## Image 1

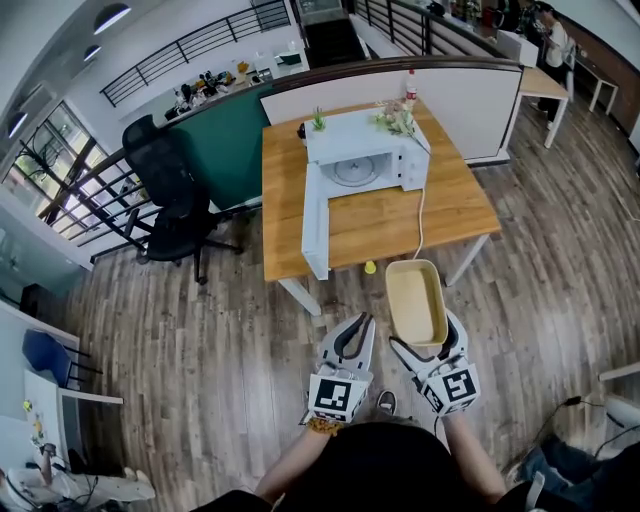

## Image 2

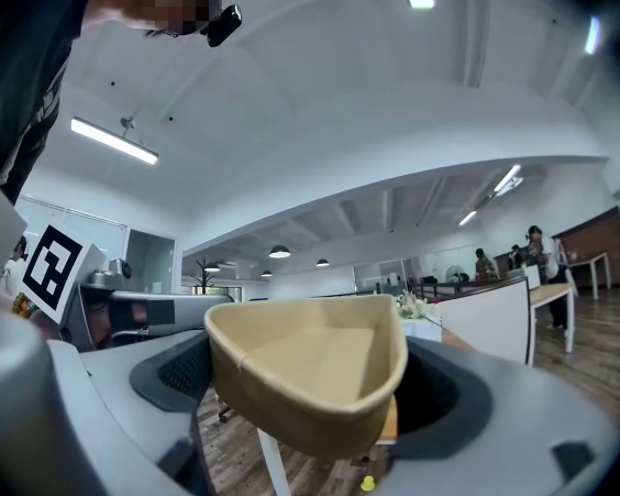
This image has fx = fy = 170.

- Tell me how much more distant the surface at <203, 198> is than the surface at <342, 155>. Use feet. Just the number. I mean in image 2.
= 3.7
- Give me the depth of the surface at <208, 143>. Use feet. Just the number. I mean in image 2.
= 7.5
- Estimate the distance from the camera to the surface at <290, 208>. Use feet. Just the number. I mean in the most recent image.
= 6.3
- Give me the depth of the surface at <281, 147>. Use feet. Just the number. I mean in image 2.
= 7.5
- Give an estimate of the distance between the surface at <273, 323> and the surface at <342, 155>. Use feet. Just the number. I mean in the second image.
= 6.8
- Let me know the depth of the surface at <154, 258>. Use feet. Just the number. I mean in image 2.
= 8.9
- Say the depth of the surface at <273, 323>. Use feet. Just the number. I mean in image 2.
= 0.4
